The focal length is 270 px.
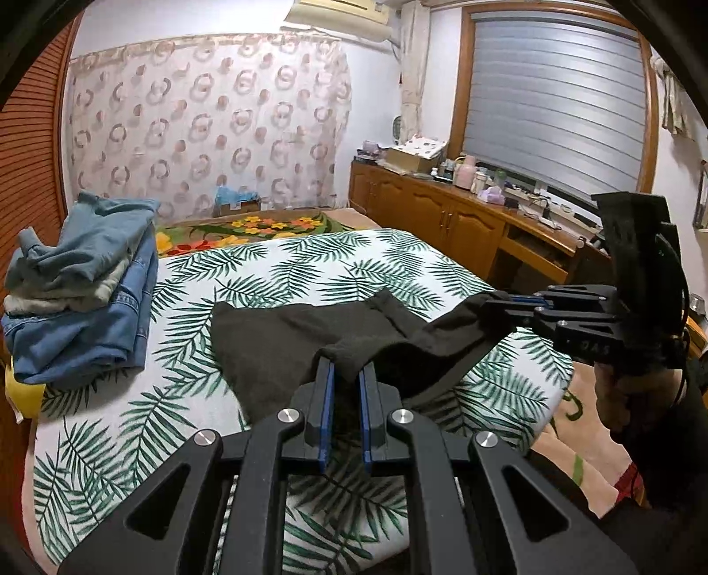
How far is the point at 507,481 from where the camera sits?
0.05 metres

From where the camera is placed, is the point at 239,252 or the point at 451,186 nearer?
the point at 239,252

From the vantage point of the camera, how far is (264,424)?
71mm

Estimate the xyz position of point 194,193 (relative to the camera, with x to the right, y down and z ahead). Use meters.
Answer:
(-1.117, -0.768, 1.667)

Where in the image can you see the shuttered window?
(557,97)

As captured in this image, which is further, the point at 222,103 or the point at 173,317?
the point at 222,103

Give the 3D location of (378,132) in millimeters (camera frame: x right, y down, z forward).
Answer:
(275, -1468, 2089)

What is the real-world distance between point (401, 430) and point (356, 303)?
0.27 metres

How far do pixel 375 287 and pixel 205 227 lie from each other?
1138 millimetres

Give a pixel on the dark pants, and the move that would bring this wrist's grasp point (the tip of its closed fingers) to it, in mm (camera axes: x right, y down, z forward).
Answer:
(283, 340), offset (-61, 6, 129)

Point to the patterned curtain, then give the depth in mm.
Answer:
(204, 119), 1414 mm

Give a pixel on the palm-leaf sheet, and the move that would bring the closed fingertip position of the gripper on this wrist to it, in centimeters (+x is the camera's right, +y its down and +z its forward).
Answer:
(186, 288), offset (-22.5, -4.9, 20.6)

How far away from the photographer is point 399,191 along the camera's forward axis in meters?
1.78

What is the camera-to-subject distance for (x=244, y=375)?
0.22m

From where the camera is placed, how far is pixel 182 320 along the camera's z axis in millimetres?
284

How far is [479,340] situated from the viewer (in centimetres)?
18.2

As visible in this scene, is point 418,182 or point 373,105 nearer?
point 418,182

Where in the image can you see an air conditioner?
(340, 14)

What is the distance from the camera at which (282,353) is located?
0.24m

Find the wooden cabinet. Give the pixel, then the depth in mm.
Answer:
(442,220), 1542 mm

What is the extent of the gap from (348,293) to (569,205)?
5.392 feet

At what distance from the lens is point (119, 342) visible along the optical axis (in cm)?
18.4

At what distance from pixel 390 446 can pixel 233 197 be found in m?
2.02
